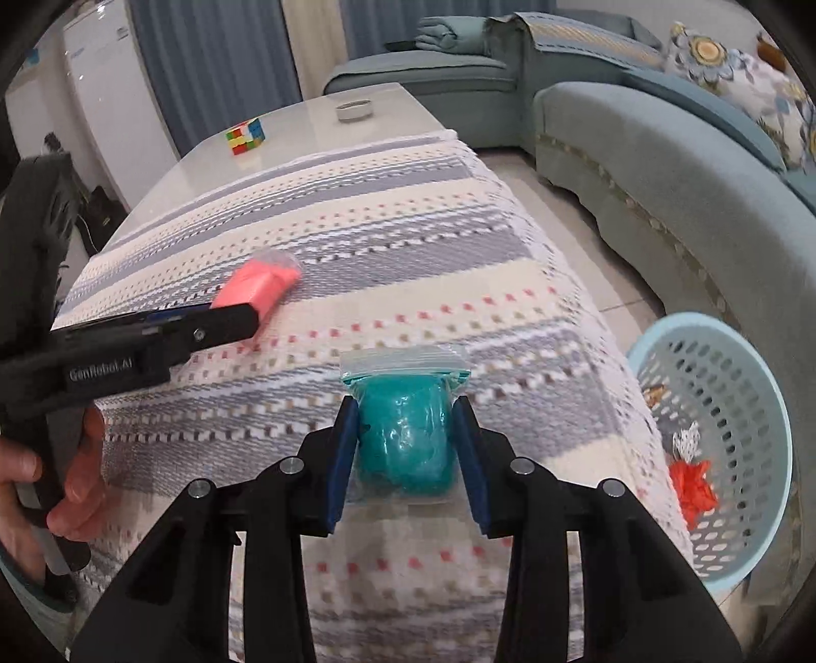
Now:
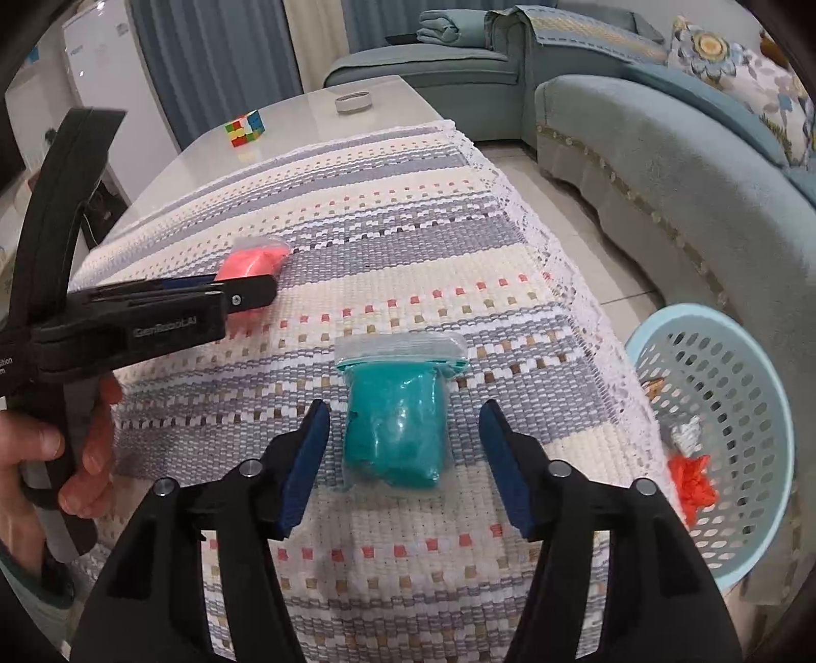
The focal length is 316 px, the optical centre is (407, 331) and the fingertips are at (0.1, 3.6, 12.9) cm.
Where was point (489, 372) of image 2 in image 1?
[498, 387]
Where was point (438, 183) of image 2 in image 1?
[443, 196]
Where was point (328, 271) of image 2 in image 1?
[335, 285]
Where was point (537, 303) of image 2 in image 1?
[543, 318]
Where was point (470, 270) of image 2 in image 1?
[477, 285]
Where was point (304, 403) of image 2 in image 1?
[315, 419]
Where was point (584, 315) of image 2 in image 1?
[589, 329]
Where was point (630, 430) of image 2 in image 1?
[634, 441]
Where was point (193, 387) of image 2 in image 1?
[200, 401]
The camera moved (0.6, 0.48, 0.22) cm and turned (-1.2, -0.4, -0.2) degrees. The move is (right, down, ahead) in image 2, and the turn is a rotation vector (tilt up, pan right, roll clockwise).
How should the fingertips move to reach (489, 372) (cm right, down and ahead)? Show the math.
Same point in image 1: (498, 387)
Lens distortion: too large to triangulate
Depth ≈ 14.3 cm
Right of the camera = (x − centre x) × depth ÷ focal length = (489 − 407) × 14.3 ÷ 316 = 3.7 cm
Down from the camera = (y − centre y) × depth ÷ focal length = (372 − 331) × 14.3 ÷ 316 = 1.9 cm
From the fingertips = (right, down, depth) − fingertips = (3.7, 1.9, 14.3) − (0.1, 3.6, 12.9) = (3.6, -1.7, 1.4) cm
Would closing now pinch that exact spot? no
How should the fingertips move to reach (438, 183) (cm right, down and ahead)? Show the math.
Same point in image 1: (443, 196)
Lens distortion: small
With the camera's turn undone = (443, 196) rotated by (1.2, 0.4, 0.2) degrees = (446, 188)
Disparity in x = 446 − 438 = 8 px, too small to triangulate
Depth ≈ 24.7 cm
Right of the camera ≈ 2.7 cm
Down from the camera ≈ -12.6 cm
From the fingertips = (right, down, depth) − fingertips = (2.7, -12.6, 24.7) − (0.1, 3.6, 12.9) = (2.6, -16.2, 11.8) cm
Would closing now pinch that exact spot? no
